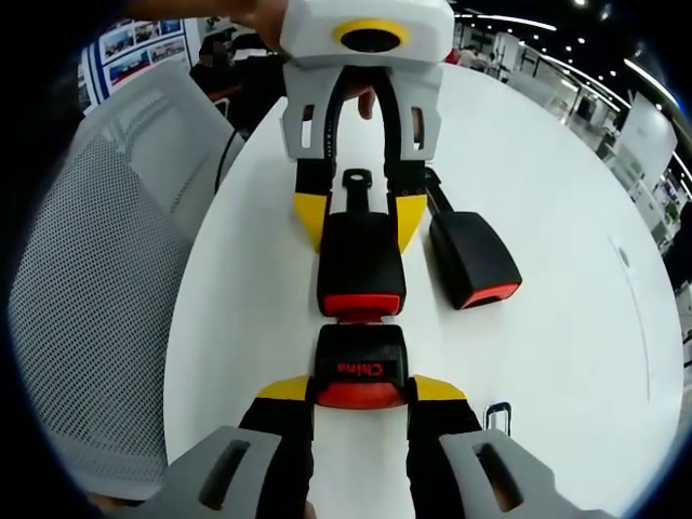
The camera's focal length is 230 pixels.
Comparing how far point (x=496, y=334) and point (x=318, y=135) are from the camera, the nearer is point (x=318, y=135).
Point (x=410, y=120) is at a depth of 0.114 m.
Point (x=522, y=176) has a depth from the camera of 0.244 m.
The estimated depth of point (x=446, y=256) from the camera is 0.155 m.
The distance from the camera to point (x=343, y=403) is 0.099 m.
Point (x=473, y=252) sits 0.144 m from the camera.
